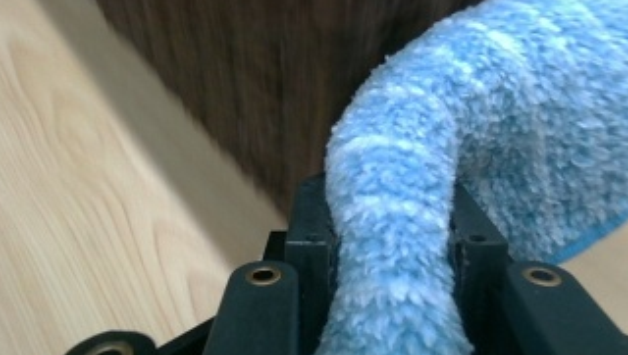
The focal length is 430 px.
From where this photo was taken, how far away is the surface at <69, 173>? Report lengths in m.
roughly 0.198m
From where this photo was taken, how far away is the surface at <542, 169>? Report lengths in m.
roughly 0.103m
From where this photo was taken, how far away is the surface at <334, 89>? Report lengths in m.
roughly 0.087m
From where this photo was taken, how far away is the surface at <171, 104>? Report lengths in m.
roughly 0.223m
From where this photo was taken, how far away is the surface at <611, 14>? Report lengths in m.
roughly 0.094m
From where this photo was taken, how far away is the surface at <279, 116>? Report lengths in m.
roughly 0.128m
